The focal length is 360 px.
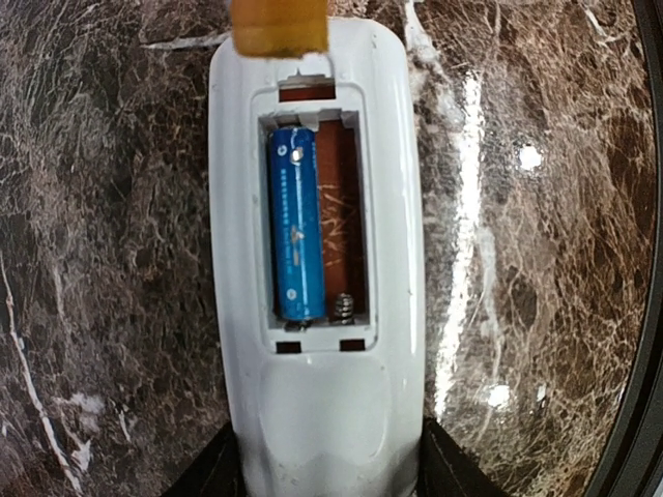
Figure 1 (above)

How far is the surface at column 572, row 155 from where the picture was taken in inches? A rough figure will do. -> Close to 3 in.
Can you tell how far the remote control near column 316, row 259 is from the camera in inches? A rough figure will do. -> That's 3 in.
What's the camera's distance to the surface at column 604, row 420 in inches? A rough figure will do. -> That's 4 in.
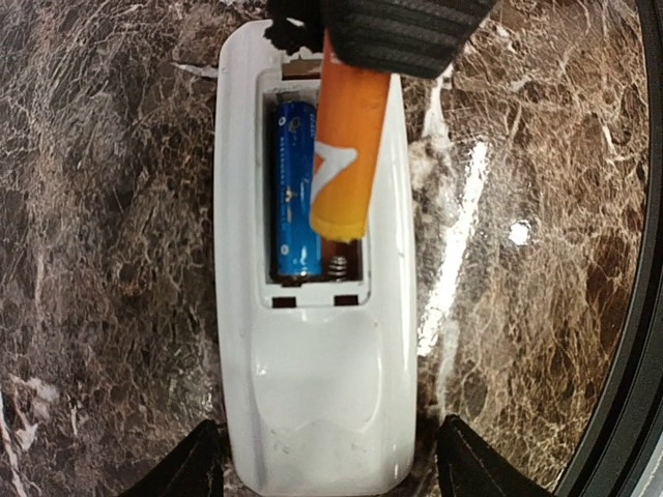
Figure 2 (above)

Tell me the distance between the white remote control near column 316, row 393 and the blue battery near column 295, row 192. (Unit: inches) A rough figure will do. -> My estimate is 2 in.
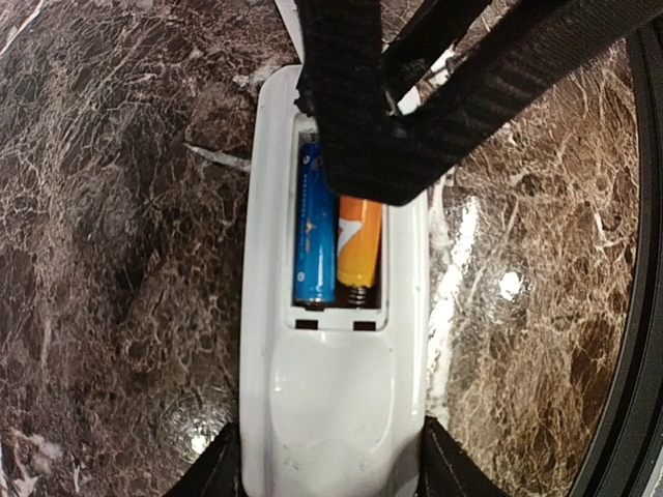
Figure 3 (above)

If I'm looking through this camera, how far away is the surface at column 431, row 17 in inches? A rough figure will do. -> That's 3 in.
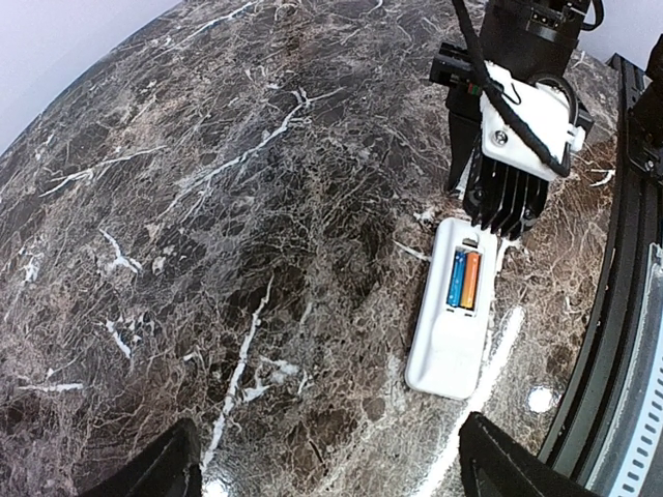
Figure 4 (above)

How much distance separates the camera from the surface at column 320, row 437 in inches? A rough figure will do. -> Roughly 8 in.
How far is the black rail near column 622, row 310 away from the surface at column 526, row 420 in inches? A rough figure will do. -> I'd say 6 in.
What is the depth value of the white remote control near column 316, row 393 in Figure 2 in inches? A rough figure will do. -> It's about 3 in away.
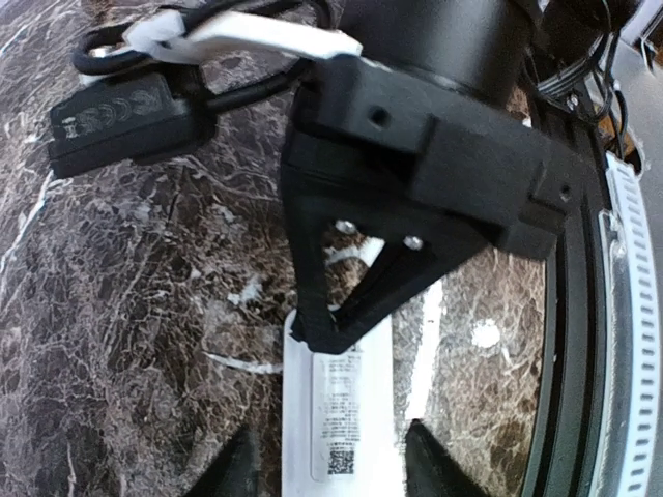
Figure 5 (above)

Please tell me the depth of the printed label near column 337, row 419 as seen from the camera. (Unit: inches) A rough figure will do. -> The depth is 5 in.
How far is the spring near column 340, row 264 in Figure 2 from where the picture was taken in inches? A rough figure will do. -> About 3 in from the camera.
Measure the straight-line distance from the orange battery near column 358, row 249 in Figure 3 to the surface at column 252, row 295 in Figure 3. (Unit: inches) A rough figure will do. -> Around 1 in, point to point.
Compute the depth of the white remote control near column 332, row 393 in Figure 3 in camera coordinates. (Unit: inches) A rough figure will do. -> Roughly 3 in.
